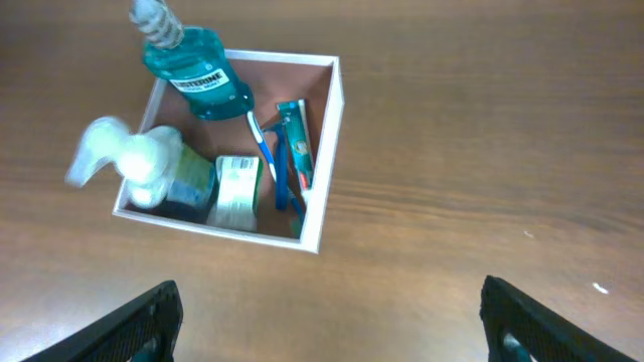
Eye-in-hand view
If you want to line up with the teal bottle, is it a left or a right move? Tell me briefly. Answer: For the teal bottle, it's left.
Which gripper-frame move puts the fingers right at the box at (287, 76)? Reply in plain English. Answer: 3.9 cm left, 2.3 cm up and 32.1 cm forward in the hand's frame.
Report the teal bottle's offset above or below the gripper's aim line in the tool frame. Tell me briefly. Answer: About 4.9 cm up.
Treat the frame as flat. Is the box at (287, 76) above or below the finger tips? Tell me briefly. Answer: The box at (287, 76) appears above the finger tips in the frame.
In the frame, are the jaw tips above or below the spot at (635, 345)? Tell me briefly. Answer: In the frame, the jaw tips are above the spot at (635, 345).
